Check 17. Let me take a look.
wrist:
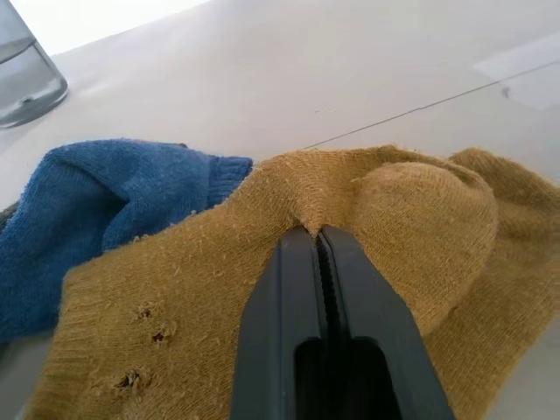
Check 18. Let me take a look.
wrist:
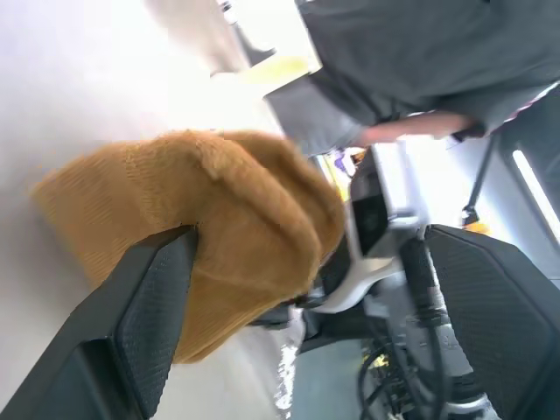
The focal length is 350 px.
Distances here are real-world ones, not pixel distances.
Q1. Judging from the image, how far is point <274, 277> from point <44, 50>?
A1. 13.6 centimetres.

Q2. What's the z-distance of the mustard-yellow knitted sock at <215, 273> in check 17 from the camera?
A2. 10.2 centimetres.

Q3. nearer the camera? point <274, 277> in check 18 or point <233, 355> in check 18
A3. Point <274, 277> in check 18.

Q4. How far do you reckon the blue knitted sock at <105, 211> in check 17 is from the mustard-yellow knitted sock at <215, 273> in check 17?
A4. 5.1 centimetres.

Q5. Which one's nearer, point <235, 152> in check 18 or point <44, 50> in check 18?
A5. Point <235, 152> in check 18.

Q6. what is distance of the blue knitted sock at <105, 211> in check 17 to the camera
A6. 12.3 centimetres.

